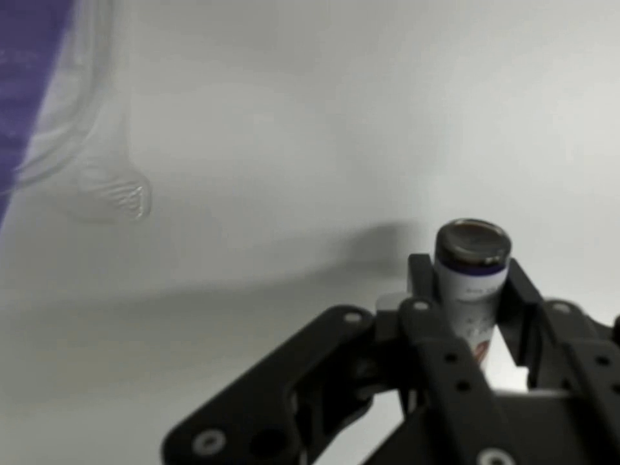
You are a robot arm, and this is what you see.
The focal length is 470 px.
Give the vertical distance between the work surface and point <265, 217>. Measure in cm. Its height is 0.0 centimeters.
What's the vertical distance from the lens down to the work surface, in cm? The camera is at 16.1 centimeters.
